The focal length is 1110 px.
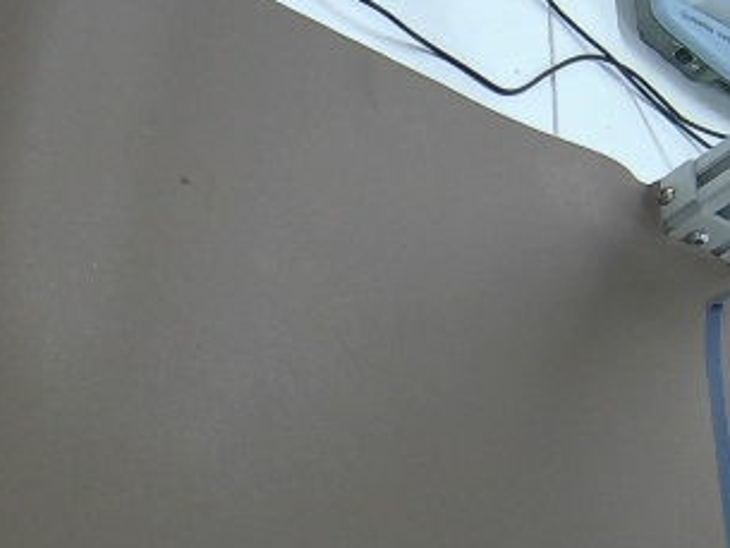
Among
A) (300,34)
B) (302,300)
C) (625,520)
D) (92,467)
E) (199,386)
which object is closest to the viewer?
(92,467)

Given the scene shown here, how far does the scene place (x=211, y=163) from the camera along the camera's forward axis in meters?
0.433

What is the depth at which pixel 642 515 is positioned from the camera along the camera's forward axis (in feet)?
1.559

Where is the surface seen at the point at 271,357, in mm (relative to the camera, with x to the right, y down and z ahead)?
(-34, 30, 404)

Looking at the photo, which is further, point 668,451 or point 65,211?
point 668,451

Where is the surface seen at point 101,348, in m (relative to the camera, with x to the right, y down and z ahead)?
(-0.088, 0.024, 0.365)

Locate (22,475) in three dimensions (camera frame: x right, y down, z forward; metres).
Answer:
(-0.104, 0.061, 0.327)

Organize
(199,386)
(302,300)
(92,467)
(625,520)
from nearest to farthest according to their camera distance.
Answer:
(92,467) → (199,386) → (302,300) → (625,520)

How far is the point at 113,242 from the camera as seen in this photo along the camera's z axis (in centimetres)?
38.8

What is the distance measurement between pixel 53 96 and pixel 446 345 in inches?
7.16

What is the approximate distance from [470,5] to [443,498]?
1.472 feet

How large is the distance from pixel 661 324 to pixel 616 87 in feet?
1.066

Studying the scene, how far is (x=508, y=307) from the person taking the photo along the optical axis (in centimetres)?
49.0

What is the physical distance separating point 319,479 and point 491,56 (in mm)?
444

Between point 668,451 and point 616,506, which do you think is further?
point 668,451

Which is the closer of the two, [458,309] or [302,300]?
[302,300]

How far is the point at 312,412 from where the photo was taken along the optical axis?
402 mm

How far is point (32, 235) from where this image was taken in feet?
1.215

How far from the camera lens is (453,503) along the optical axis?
419 mm

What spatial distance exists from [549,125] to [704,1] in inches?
8.63

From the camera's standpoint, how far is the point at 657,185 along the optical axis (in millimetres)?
584

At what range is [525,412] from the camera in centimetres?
46.4

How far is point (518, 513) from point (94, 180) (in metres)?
0.205
